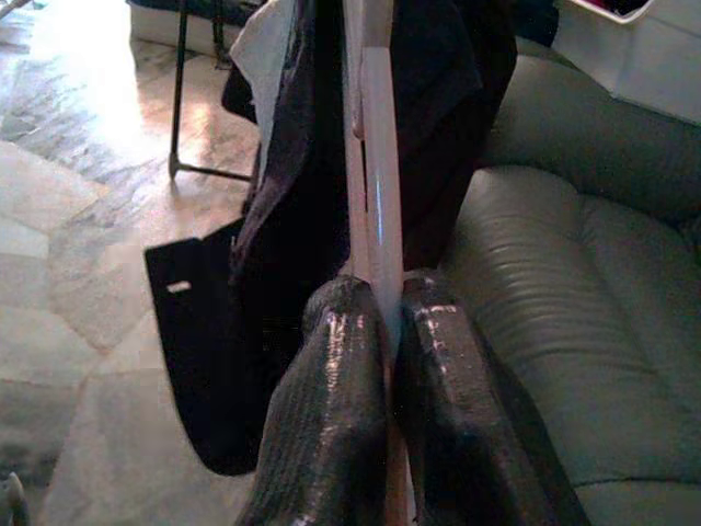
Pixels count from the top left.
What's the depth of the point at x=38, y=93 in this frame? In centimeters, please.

Its depth is about 126.0 cm.

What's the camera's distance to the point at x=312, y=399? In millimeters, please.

That's 61 mm.

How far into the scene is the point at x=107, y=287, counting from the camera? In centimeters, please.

About 89.5 cm from the camera.

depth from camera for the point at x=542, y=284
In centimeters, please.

About 58.8 cm.

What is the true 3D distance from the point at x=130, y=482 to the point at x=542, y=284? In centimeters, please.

Straight line: 68.3 cm.

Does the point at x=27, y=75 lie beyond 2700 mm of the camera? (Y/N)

N.

